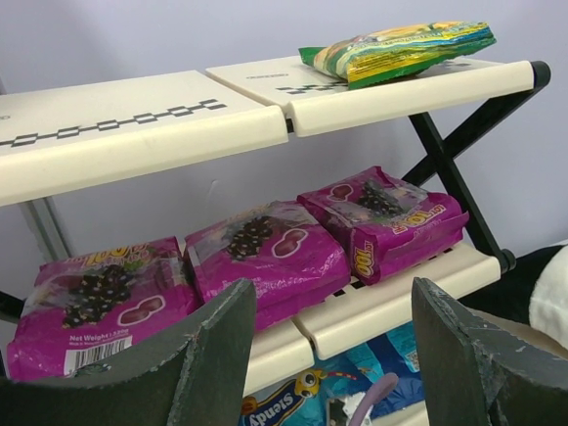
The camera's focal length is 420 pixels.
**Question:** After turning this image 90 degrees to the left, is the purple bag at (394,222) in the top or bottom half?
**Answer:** top

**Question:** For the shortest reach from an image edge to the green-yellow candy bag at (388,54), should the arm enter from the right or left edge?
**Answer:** right

